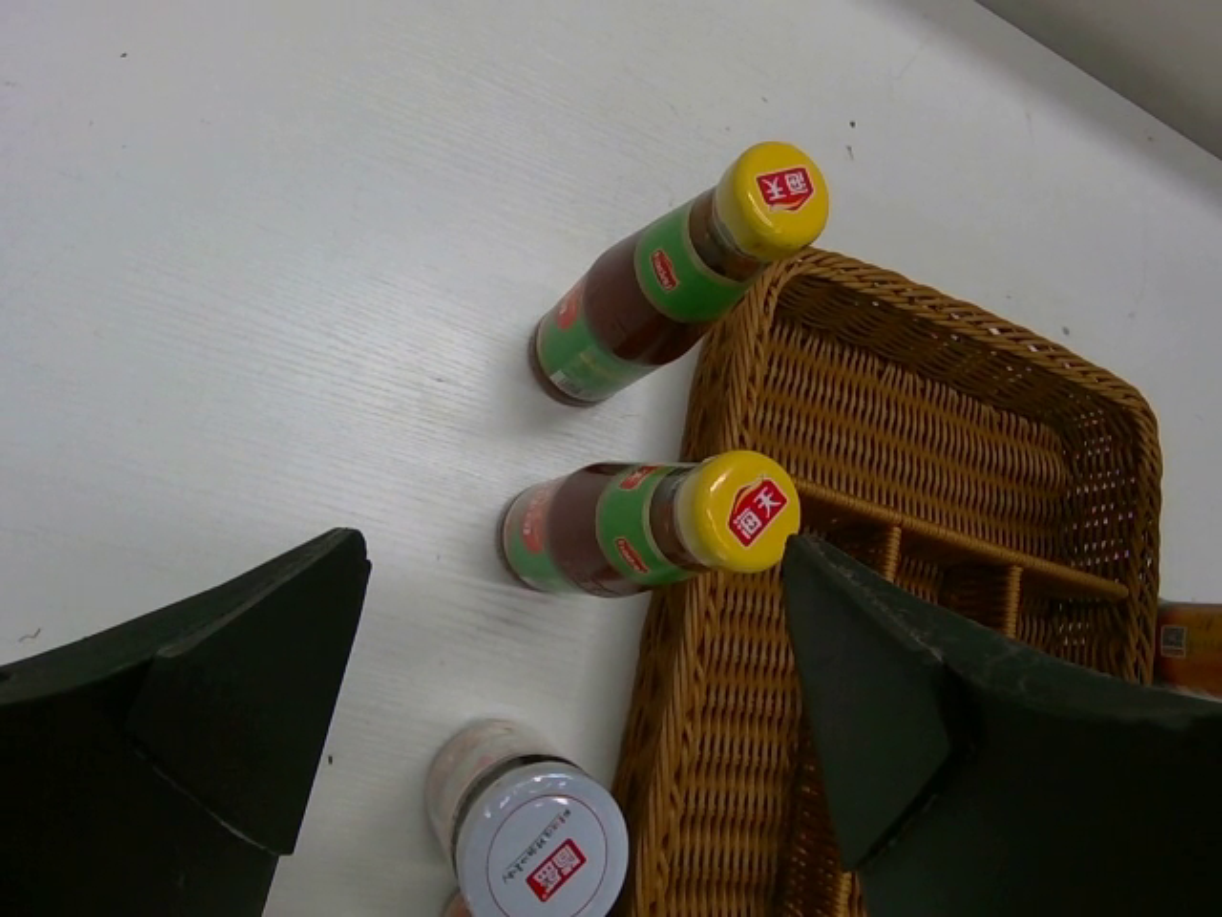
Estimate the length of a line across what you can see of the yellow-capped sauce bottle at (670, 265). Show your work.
True size ≈ 4.2 cm
Endpoints: (640, 229), (715, 319)
Apparent size = √((715 − 640)² + (319 − 229)²) = 117 px
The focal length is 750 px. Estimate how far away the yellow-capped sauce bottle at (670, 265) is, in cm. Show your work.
Distance from the camera = focal length × true size ÷ apparent size = 750 × 4.2 ÷ 117 = 26.9 cm
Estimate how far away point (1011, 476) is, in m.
0.479
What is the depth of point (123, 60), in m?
0.334
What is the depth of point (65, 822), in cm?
6.9
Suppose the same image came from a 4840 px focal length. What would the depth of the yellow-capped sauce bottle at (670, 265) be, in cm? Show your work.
Distance from the camera = focal length × true size ÷ apparent size = 4840 × 4.2 ÷ 117 = 173.7 cm
